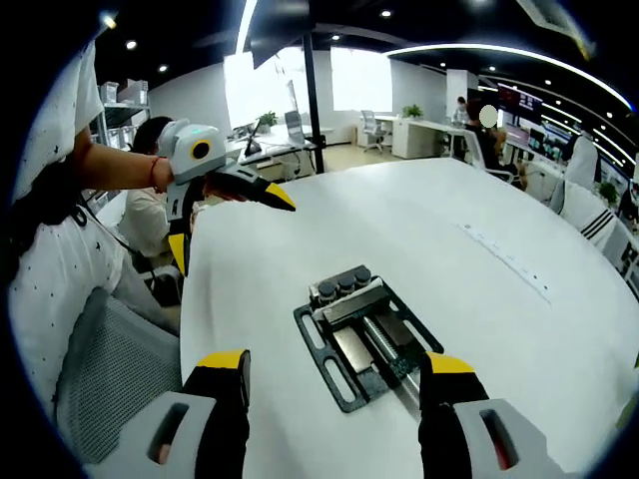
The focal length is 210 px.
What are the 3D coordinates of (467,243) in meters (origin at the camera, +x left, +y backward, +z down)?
(-0.286, -0.369, -0.016)

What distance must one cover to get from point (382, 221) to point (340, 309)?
0.28 meters

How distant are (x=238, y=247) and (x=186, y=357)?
24.9 centimetres

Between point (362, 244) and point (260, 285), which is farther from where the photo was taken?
point (362, 244)

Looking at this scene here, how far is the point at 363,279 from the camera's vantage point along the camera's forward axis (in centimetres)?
24.8

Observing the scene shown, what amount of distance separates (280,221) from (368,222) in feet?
0.67

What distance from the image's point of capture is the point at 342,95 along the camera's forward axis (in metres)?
3.60

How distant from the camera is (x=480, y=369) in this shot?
0.18 meters

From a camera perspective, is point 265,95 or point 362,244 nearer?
point 362,244

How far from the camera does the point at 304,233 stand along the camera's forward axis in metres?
0.44

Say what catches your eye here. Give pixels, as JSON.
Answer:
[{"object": "white short-sleeved shirt", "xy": [50, 250]}]

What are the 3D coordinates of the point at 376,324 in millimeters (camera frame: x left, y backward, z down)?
(-55, -229, 84)

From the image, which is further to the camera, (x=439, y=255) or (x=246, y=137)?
(x=246, y=137)

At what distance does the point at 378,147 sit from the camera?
3.60 metres

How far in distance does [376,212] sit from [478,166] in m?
1.78

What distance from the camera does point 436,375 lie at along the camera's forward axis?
10.1 centimetres

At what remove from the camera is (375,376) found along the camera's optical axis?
18.3 centimetres

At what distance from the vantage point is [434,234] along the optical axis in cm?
40.1
